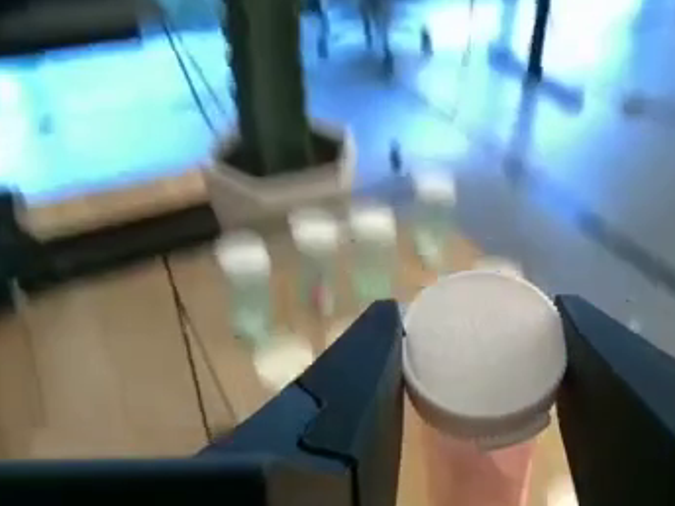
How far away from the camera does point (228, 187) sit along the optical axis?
56.4 centimetres

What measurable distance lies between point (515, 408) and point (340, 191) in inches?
19.09

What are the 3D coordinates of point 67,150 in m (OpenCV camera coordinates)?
(-1.025, -0.400, 2.562)

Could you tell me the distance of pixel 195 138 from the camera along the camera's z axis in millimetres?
2642

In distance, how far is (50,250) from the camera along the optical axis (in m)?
0.68

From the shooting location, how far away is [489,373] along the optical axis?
8.9cm

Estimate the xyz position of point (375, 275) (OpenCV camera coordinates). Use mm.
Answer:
(25, 14, 406)

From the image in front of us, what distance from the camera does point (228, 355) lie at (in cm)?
57.9

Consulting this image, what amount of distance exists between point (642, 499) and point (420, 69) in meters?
3.40

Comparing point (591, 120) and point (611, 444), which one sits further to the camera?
point (591, 120)

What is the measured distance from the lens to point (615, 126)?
275.4cm

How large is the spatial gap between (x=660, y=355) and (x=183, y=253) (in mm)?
651

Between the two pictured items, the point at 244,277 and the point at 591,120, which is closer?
the point at 244,277

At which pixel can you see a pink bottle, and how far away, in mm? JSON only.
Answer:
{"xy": [477, 377], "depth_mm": 89}

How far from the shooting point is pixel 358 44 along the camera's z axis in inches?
138.03

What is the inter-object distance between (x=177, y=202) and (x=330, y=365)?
691mm

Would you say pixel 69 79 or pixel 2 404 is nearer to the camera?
pixel 2 404

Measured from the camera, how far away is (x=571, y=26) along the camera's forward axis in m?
3.80
